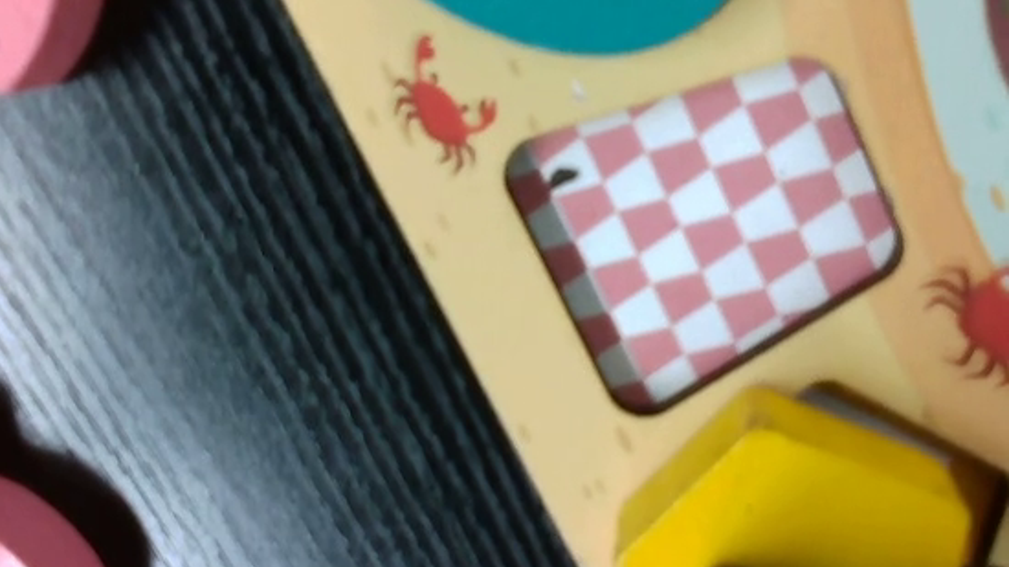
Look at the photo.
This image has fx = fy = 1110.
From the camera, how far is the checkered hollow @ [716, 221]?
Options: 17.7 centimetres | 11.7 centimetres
11.7 centimetres
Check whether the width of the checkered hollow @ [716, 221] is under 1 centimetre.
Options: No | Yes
No
